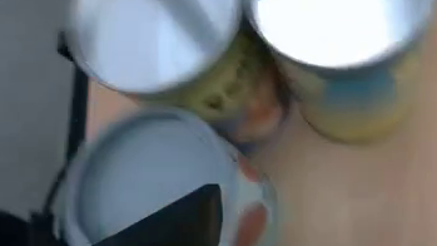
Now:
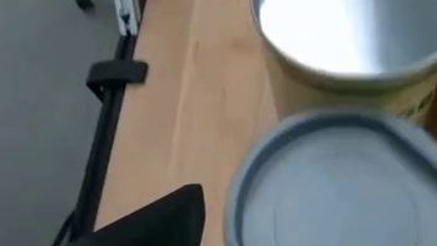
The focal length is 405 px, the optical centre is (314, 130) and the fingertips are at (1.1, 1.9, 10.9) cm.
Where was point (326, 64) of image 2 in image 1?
[132, 82]
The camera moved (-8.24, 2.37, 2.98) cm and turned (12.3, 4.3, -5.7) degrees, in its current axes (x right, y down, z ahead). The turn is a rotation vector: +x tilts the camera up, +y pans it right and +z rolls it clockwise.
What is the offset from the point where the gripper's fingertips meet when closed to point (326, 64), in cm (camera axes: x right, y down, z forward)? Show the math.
Match in image 1: (132, 82)
Lens distortion: small
Corrected for the turn = (132, 82) rotated by (-12.3, -4.3, 5.7) degrees = (97, 149)
Shift in x = 97 - 326 = -229 px
Pixels from centre = 97 - 314 = -217 px
Depth = (focal length · move right - pixels from centre · move ahead) / shift = (405 · (-8.24) - (-217) · 2.98) / (-229) = (-3337.2 - (-646.66)) / (-229) = -2690.54 / (-229) = 11.7 cm
Right of the camera = (x - centre x) · depth / focal length = (326 - 314) · 11.7 / 405 = 0.3 cm
Down from the camera = (y - centre y) · depth / focal length = (64 - 130) · 11.7 / 405 = -1.9 cm
Offset = (right, down, depth) - fingertips = (0.3, -1.9, 11.7) - (1.1, 1.9, 10.9) = (-0.8, -3.8, 0.8) cm
If I closed now, would that point be between the fingertips? no
